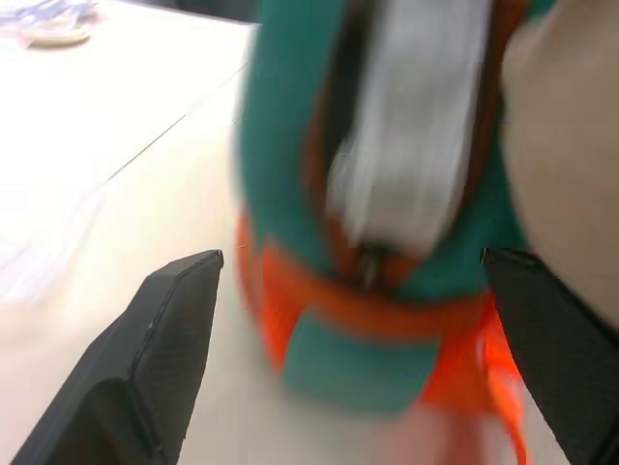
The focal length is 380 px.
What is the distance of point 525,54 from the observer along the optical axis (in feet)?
0.23

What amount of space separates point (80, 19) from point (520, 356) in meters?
0.80

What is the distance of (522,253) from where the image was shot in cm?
8.2

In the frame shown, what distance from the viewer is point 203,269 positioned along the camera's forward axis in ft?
0.28

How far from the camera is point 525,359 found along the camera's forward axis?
0.08 meters

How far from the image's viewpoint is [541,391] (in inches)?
2.97

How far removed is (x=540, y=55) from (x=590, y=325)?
0.05 meters

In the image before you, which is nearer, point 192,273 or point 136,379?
point 136,379

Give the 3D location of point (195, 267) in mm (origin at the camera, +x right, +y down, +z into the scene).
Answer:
(-25, 7, 82)

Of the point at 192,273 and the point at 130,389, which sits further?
the point at 192,273

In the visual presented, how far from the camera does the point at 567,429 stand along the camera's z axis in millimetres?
69

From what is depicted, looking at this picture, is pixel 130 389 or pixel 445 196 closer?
pixel 130 389

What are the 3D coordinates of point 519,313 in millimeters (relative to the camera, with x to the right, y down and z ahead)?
(45, 17, 81)

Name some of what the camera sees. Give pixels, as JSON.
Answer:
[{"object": "white box", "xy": [415, 127]}]

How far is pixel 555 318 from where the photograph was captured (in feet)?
0.23

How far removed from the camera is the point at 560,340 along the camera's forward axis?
6.8cm

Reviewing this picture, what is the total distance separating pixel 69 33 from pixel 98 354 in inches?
28.01
